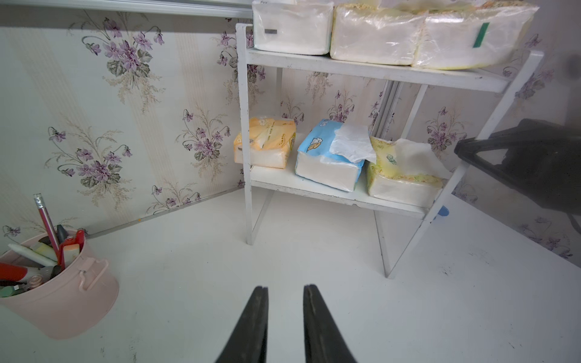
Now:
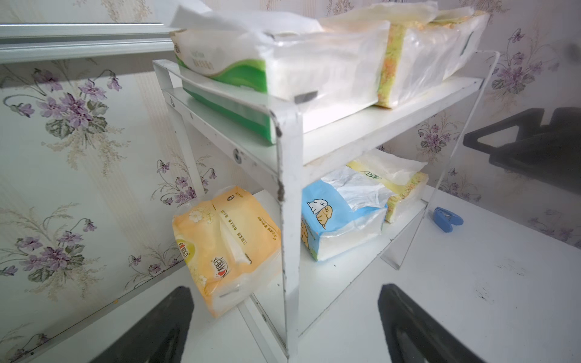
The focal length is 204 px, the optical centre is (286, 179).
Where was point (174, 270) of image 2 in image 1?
[185, 206]
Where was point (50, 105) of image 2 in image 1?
[111, 48]
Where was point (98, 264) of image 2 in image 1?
[129, 185]
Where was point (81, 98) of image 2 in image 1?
[134, 46]
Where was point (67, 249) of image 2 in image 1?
[109, 166]
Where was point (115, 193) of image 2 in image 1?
[149, 130]
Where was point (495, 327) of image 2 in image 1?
[448, 296]
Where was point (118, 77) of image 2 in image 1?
[162, 33]
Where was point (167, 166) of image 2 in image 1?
[191, 116]
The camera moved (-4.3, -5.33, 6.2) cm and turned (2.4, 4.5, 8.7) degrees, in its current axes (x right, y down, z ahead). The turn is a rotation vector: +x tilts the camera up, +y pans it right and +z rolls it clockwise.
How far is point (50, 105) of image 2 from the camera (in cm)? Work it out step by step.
In image 1: (111, 48)
Lens distortion: small, but non-square pixels can throw off triangulation
Estimated depth ≈ 24.6 cm
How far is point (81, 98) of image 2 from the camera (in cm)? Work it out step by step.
In image 1: (134, 46)
Lens distortion: small, but non-square pixels can throw off triangulation
Estimated depth ≈ 26.2 cm
